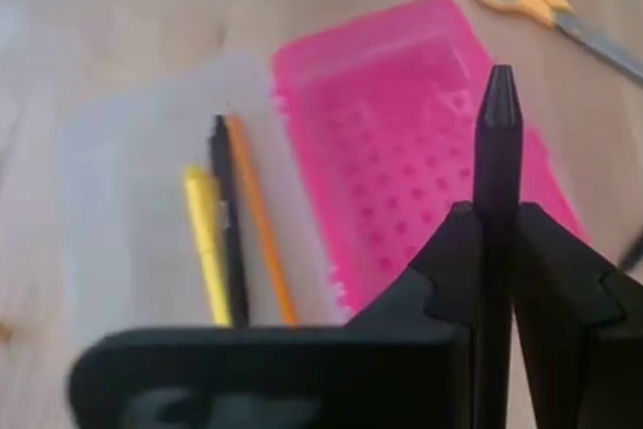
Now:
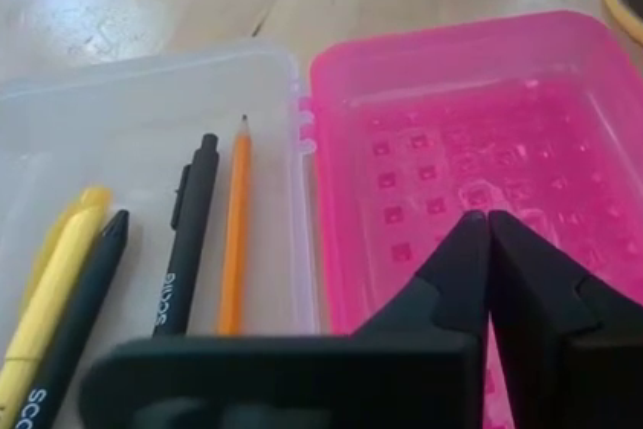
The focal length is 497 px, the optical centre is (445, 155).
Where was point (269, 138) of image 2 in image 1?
[253, 107]
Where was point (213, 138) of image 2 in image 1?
[219, 117]
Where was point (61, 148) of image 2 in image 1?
[124, 135]
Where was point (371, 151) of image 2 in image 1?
[319, 106]
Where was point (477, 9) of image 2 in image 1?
out of view
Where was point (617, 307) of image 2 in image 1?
on the gripper
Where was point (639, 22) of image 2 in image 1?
out of view
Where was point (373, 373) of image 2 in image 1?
on the gripper
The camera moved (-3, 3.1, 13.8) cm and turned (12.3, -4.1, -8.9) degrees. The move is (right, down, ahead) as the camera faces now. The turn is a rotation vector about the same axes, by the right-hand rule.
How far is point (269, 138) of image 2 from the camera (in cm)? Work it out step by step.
Match in image 1: (253, 107)
Lens distortion: small
Without the rotation = (253, 107) rotated by (-12.3, 4.1, 8.9) degrees = (295, 188)
Parallax in y = 188 - 138 = 50 px
Pixels from centre = 188 - 155 = 33 px
Depth = (focal length * move down - pixels from centre * move ahead) / parallax = (497 * 3.1 - 33 * 13.8) / 50 = (1540.7 - 455.4) / 50 = 1085.3 / 50 = 21.7 cm
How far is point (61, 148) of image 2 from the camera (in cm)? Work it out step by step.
Match in image 1: (124, 135)
Lens distortion: small
Without the rotation = (124, 135) rotated by (-12.3, 4.1, 8.9) degrees = (170, 195)
Parallax in x = 170 - 61 = 109 px
Pixels from centre = 170 - 445 = -275 px
Depth = (focal length * move right - pixels from centre * move ahead) / parallax = (497 * (-3) - (-275) * 13.8) / 109 = (-1491 - (-3795)) / 109 = 2304 / 109 = 21.1 cm
